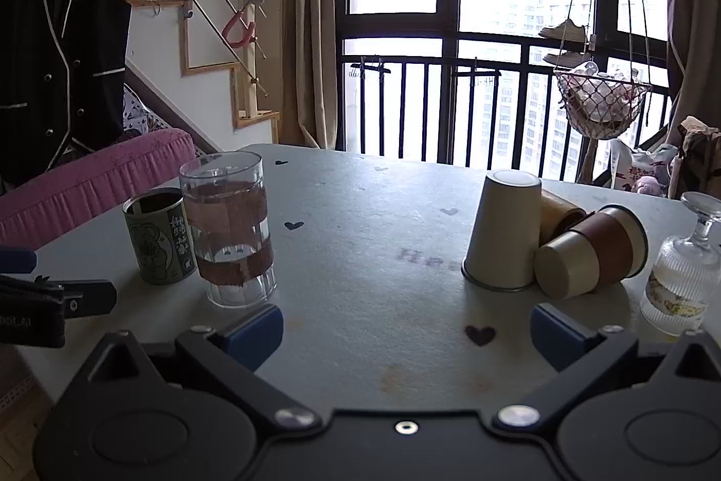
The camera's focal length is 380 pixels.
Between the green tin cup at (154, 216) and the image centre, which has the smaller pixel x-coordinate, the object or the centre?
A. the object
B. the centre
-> A
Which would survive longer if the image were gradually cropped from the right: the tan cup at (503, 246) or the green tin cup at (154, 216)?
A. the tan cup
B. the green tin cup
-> B
